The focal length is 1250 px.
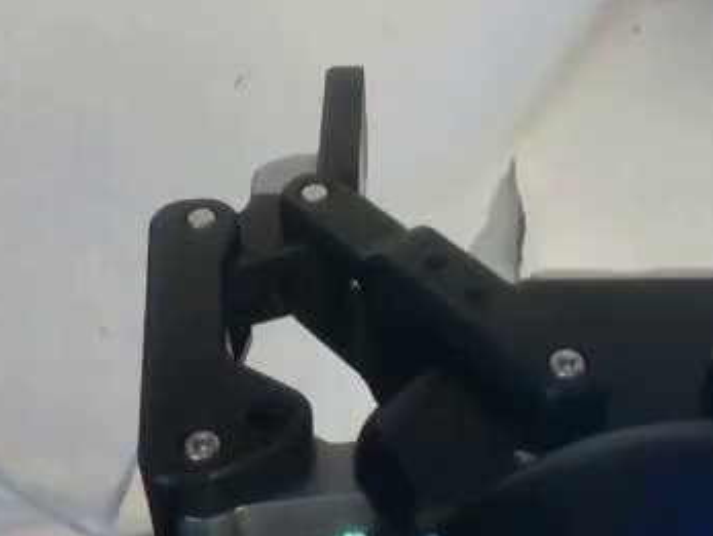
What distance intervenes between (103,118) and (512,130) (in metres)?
0.214

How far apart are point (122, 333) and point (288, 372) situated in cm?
10.6

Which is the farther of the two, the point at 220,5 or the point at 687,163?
the point at 687,163

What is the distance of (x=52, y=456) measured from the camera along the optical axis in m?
0.872

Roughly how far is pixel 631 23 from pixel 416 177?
142 mm

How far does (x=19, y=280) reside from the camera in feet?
2.458

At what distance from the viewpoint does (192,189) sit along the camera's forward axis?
0.697 meters

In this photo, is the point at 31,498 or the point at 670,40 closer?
the point at 670,40

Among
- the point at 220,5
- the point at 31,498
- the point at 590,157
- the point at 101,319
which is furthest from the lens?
the point at 31,498

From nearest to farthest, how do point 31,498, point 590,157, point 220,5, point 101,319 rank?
point 220,5, point 590,157, point 101,319, point 31,498

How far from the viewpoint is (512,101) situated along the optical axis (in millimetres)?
637

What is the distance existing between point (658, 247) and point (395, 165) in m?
0.171

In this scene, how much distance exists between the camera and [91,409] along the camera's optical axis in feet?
2.743

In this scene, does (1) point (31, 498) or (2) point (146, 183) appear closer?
(2) point (146, 183)

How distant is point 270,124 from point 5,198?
158 millimetres

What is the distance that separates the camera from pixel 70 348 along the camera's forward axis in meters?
0.792

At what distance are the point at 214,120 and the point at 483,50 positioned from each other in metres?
0.148

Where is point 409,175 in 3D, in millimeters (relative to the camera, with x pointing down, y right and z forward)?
(-51, 29, 681)

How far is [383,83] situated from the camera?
2.110 feet

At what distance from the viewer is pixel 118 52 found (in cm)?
63.4

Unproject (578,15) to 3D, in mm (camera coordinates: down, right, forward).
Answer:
(-121, 106, 593)

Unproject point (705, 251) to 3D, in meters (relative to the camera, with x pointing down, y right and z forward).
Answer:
(-0.010, 0.207, 0.733)

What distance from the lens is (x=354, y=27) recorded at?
24.43 inches
